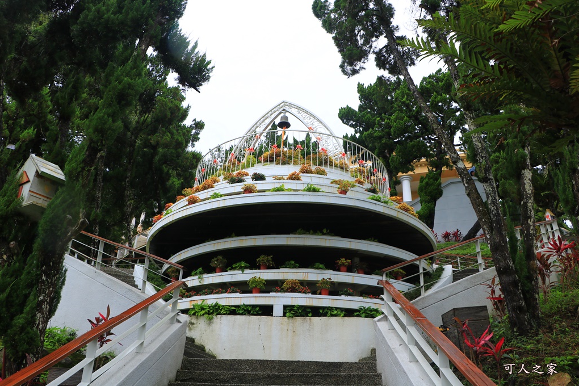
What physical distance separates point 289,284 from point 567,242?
26.1ft

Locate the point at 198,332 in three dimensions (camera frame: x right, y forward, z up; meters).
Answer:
(-1.81, 8.70, -2.80)

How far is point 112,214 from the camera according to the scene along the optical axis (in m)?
15.7

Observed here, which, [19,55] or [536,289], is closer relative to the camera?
[19,55]

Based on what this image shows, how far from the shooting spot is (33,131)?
18.6 ft

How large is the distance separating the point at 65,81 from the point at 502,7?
5.84m

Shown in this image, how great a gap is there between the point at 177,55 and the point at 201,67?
0.66 meters

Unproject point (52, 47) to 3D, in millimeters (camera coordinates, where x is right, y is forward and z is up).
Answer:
(-3319, 6076, 2038)

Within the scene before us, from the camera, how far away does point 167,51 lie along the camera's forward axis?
11111 mm

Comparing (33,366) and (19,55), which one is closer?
(33,366)

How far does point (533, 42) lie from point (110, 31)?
19.8 feet

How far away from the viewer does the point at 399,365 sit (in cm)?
459

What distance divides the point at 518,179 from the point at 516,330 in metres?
3.03

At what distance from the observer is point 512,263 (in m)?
7.48

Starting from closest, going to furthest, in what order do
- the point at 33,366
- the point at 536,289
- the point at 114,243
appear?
the point at 33,366 → the point at 536,289 → the point at 114,243

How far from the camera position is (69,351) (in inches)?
143

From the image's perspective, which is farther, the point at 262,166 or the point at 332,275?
the point at 262,166

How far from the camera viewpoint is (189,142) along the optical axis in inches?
836

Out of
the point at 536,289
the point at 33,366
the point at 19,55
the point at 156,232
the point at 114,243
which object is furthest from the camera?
the point at 156,232

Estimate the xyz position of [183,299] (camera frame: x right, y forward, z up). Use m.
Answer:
(-2.30, 9.42, -2.31)

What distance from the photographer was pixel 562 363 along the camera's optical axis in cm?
574

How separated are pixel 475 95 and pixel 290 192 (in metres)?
7.39

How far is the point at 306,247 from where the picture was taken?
1050 cm
